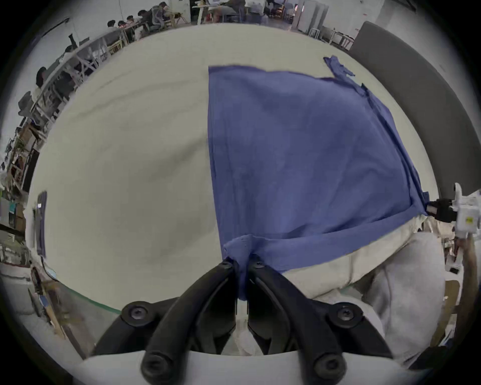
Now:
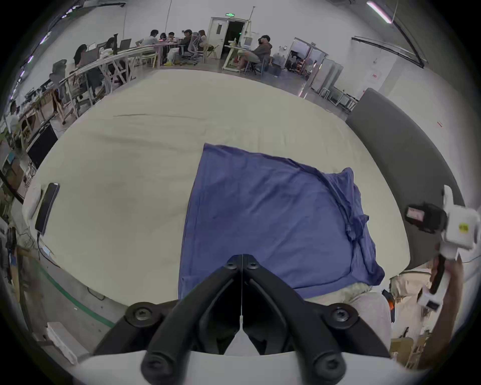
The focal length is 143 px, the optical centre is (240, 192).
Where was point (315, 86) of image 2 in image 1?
[302, 27]
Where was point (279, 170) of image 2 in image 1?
[310, 85]
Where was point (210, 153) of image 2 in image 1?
[219, 75]
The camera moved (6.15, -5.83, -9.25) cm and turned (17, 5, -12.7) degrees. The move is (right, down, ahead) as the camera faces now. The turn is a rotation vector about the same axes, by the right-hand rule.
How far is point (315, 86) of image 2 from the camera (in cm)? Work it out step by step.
Match in image 1: (302, 27)
Lens distortion: too large to triangulate
Depth by eye ≈ 464.9 cm
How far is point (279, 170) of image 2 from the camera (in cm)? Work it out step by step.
Match in image 1: (310, 85)
Lens distortion: too large to triangulate
Depth by eye ≈ 39.2 cm
